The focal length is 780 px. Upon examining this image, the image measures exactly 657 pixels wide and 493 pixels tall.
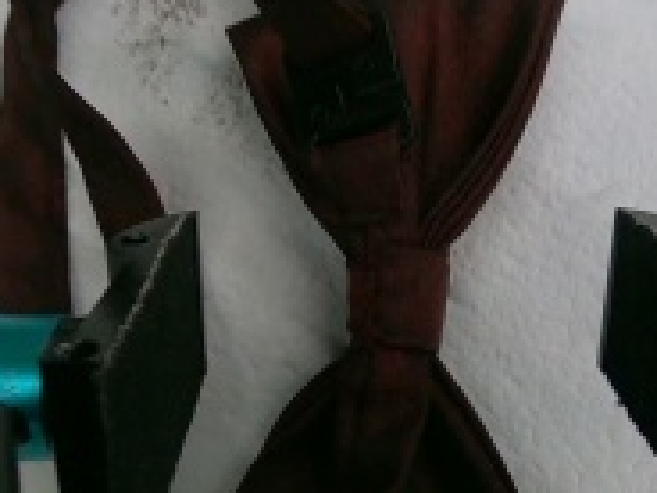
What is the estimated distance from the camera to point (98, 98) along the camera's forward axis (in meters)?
0.146

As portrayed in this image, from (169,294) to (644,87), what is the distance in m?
0.101

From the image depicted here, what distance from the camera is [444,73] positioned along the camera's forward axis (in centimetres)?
13.3

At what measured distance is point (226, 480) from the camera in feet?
0.431

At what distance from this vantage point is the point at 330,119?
4.91 inches

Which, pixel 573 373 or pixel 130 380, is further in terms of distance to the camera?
pixel 573 373

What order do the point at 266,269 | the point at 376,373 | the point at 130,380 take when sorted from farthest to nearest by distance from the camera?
the point at 266,269, the point at 376,373, the point at 130,380

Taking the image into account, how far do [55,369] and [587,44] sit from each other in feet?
0.388

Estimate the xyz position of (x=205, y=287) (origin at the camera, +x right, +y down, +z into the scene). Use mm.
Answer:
(-22, 7, 138)

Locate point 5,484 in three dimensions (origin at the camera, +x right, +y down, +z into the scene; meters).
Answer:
(-0.024, 0.017, 0.057)

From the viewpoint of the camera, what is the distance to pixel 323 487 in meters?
0.118

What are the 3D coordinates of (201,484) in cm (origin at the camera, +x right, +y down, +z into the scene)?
(-2.1, 4.0, 13.1)

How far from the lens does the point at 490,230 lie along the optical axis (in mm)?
139

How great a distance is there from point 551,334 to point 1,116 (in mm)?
105

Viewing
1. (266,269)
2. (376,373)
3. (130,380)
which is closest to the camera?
(130,380)

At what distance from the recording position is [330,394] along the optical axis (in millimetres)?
122

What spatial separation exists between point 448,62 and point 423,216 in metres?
0.028

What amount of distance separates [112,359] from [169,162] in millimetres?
78

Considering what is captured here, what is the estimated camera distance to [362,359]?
11.9 centimetres

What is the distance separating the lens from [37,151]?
138 mm

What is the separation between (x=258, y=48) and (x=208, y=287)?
43 millimetres

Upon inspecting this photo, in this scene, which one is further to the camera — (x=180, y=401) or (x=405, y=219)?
(x=405, y=219)
